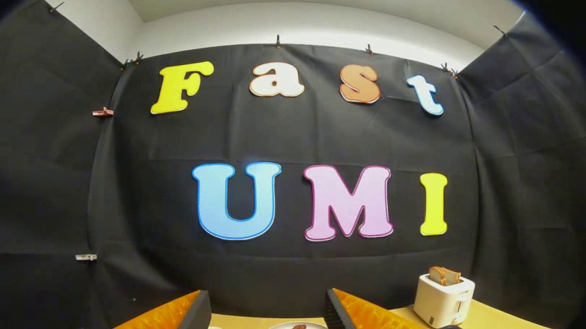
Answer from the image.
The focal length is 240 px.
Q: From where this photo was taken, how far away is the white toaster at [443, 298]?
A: Its depth is about 46.0 cm.
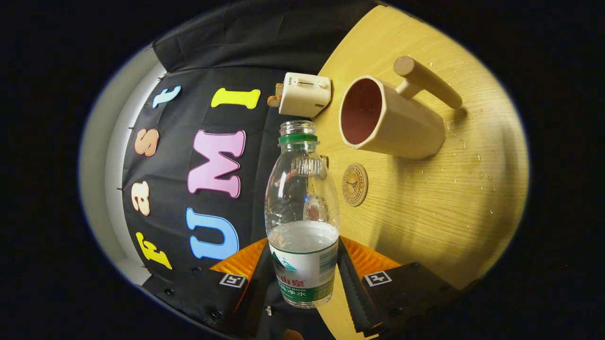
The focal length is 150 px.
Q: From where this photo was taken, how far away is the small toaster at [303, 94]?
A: Its depth is about 40.8 cm.
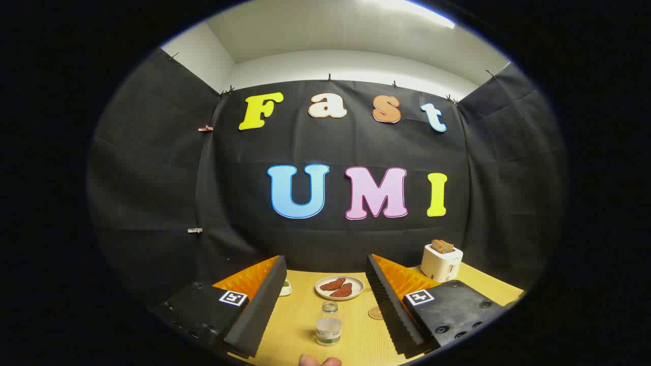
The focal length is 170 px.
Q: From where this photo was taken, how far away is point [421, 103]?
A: Its depth is about 99.8 cm.
